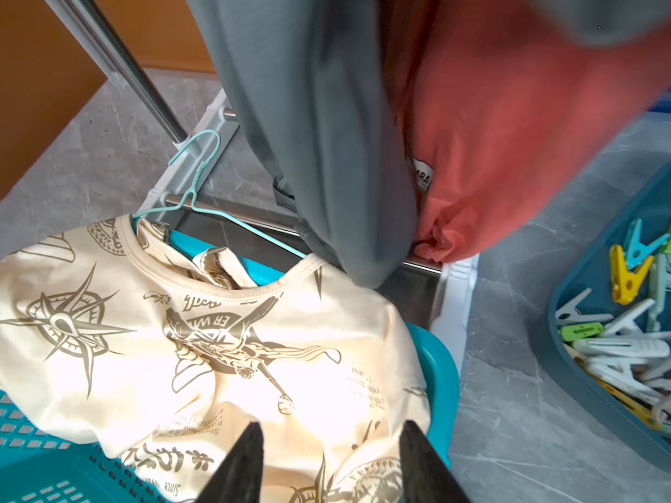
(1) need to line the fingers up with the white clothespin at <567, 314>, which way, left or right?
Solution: right
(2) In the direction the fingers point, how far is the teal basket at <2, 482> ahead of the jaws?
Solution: approx. 9.2 centimeters
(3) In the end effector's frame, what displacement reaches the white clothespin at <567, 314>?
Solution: right: 21.7 centimeters; down: 7.6 centimeters; forward: 17.1 centimeters
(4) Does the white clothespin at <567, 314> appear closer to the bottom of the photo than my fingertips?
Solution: no
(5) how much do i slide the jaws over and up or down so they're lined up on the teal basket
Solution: left: 28.7 centimeters; down: 18.8 centimeters
